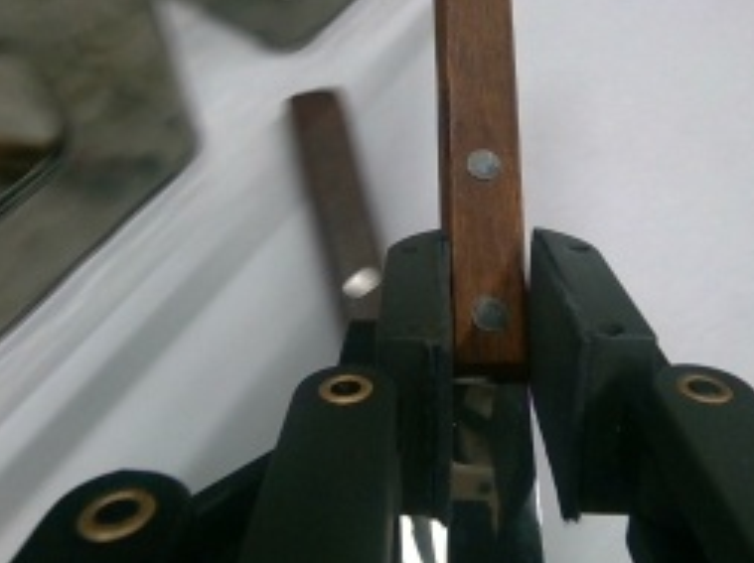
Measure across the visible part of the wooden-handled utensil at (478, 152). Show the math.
Real size ~ 1.3 cm
Edges: (438, 155), (518, 151)
Apparent size = sqrt((518 - 438)**2 + (155 - 151)**2) = 80 px
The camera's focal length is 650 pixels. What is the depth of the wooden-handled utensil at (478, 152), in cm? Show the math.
Distance from the camera = focal length * real size / apparent size = 650 * 1.3 / 80 = 10.6 cm
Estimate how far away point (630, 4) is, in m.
0.222
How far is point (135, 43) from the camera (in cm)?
13.5
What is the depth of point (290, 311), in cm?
15.5
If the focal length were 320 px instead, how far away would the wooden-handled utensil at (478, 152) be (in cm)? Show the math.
Distance from the camera = focal length * real size / apparent size = 320 * 1.3 / 80 = 5.2 cm
